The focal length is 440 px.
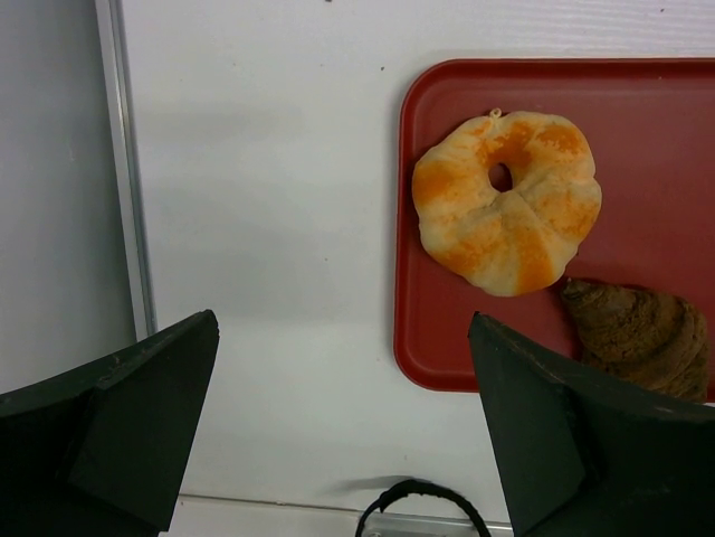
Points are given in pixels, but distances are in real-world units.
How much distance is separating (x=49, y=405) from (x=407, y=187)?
0.805 ft

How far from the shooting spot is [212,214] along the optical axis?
310mm

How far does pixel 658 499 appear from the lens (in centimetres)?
6.0

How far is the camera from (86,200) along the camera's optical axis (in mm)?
320

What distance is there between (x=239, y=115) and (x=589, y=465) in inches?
11.12

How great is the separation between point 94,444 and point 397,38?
10.52 inches

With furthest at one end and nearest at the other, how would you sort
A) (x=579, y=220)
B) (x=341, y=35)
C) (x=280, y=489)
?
(x=280, y=489), (x=341, y=35), (x=579, y=220)

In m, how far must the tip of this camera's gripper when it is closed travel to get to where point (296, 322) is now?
0.18

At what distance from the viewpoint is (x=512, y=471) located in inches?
4.35

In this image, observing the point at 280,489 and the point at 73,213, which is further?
the point at 280,489

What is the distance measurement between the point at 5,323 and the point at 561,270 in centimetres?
35.5

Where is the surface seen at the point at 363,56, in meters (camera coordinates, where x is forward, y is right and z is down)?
(0.274, 0.001, -0.133)

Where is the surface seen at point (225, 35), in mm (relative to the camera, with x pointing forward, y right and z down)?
(278, -87, -149)

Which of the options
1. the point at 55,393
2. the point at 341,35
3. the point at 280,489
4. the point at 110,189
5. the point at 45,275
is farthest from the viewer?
the point at 280,489

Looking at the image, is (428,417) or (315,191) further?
(428,417)

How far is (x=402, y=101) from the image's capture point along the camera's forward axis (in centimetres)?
27.9

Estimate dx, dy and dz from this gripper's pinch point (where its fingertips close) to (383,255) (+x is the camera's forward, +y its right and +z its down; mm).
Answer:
(158, 22, -28)

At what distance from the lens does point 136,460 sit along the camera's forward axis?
9.6cm

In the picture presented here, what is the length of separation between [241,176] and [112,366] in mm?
225

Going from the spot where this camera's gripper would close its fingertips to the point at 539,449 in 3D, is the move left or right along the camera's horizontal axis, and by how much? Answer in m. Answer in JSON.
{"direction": "right", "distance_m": 0.045}

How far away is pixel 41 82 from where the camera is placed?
0.918 ft

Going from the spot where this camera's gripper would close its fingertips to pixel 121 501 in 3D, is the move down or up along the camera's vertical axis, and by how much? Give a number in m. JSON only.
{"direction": "down", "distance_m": 0.030}

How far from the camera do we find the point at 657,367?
25.8cm

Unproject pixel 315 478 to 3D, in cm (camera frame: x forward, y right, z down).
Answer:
(36.4, -3.9, 17.5)

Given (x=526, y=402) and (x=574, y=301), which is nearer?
(x=526, y=402)

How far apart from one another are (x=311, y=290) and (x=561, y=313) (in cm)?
17.8

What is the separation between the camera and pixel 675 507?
58mm
